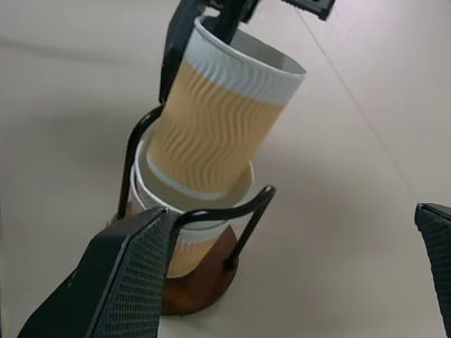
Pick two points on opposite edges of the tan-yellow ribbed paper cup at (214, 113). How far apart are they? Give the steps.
Actual size ≈ 5.6 cm
Edges: (171, 90), (262, 139)
Apparent size = √((262 - 171)² + (139 - 90)²) = 103 px
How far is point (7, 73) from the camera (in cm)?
40.8
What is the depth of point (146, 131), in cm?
27.1
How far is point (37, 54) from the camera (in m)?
0.43
